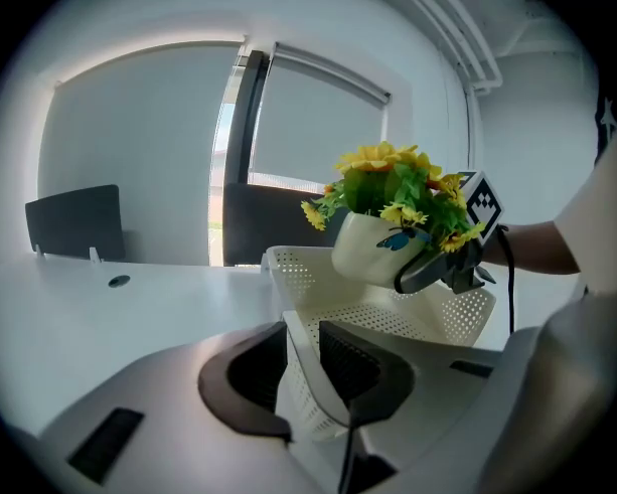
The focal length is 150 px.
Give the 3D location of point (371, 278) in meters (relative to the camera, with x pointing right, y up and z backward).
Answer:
(0.065, -0.032, -0.148)

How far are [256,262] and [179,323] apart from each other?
268 mm

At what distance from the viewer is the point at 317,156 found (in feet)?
2.159

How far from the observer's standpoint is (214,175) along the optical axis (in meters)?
0.513

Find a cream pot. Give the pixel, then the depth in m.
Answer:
(370,250), 0.139 m

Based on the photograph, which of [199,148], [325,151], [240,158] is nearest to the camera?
[199,148]

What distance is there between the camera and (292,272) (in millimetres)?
268

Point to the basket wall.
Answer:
(309, 395)

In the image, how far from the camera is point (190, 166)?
43.3cm

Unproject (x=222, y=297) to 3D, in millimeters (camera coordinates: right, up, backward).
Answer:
(-192, -114, -305)

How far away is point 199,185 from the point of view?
467 millimetres

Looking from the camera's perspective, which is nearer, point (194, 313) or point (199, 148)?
point (194, 313)

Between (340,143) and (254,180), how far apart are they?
0.466 metres

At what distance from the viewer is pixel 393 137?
68.6cm

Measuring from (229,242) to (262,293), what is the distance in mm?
173

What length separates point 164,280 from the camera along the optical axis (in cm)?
30.0

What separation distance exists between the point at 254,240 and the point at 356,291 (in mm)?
306

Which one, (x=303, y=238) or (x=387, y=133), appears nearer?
(x=303, y=238)

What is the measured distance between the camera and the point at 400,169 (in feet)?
0.379
